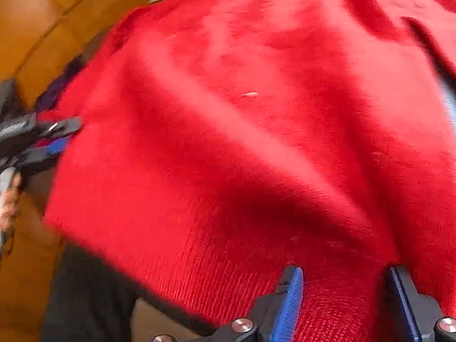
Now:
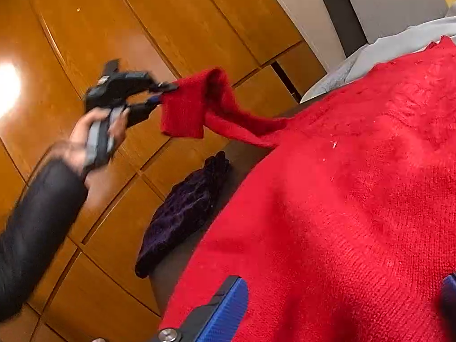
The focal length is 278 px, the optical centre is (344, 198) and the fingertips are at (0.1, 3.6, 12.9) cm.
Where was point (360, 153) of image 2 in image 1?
[184, 41]
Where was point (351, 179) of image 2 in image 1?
[176, 59]
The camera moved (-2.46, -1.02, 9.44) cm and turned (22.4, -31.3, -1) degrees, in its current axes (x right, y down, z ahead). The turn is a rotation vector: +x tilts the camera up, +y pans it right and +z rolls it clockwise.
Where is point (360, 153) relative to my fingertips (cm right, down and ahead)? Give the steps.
Match in image 1: (184, 41)
Lens distortion: too large to triangulate
Depth: about 24.0 cm
Right of the camera = (x - centre x) * depth / focal length = (360 - 344) * 24.0 / 278 = 1.4 cm
Down from the camera = (y - centre y) * depth / focal length = (153 - 198) * 24.0 / 278 = -3.9 cm
From the fingertips = (right, down, depth) - fingertips = (1.4, -3.9, 24.0) - (0.1, 3.6, 12.9) = (1.3, -7.5, 11.1) cm
Is that point where the fingertips would close? no
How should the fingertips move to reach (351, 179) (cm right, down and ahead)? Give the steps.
Match in image 1: (176, 59)
Lens distortion: too large to triangulate
Depth: about 21.8 cm
Right of the camera = (x - centre x) * depth / focal length = (351 - 344) * 21.8 / 278 = 0.5 cm
Down from the camera = (y - centre y) * depth / focal length = (179 - 198) * 21.8 / 278 = -1.5 cm
From the fingertips = (right, down, depth) - fingertips = (0.5, -1.5, 21.8) - (0.1, 3.6, 12.9) = (0.4, -5.1, 8.9) cm
Is that point where the fingertips would close? no
